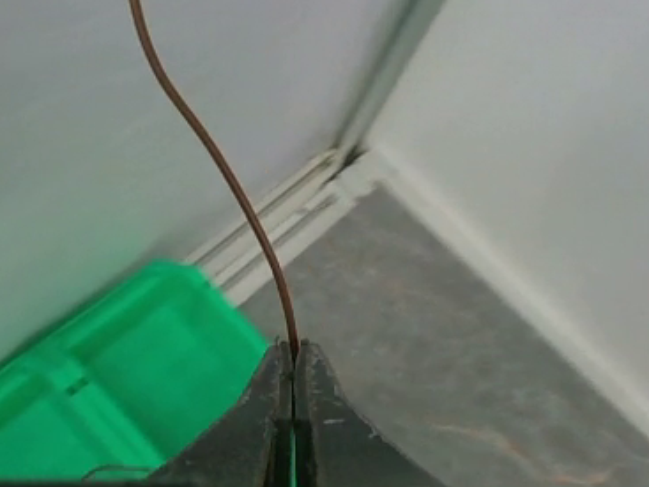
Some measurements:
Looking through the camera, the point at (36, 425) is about 19.8 inches away.
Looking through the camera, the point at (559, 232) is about 25.0 inches away.
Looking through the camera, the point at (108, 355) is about 21.4 inches away.
